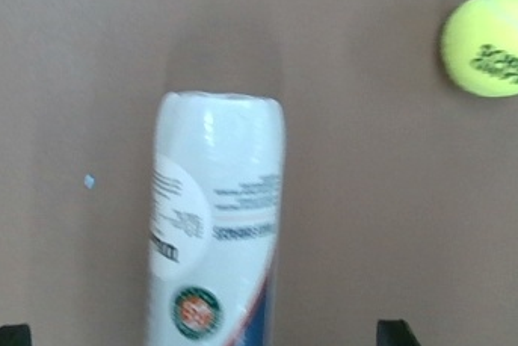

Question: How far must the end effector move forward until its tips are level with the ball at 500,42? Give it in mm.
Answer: 194

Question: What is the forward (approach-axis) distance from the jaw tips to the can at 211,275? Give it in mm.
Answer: 149

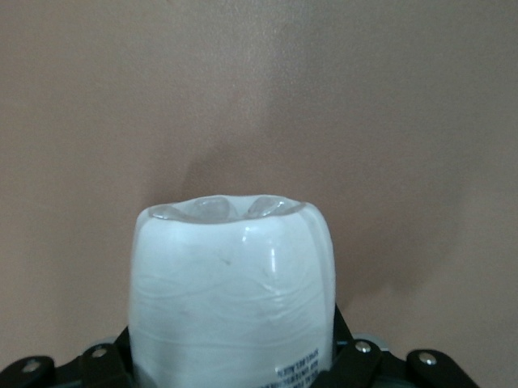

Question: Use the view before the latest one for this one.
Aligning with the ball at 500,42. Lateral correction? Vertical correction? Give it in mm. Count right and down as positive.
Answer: [167, -83]

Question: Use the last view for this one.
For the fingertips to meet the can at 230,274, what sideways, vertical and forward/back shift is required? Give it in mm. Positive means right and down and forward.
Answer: [-1, -36, -46]

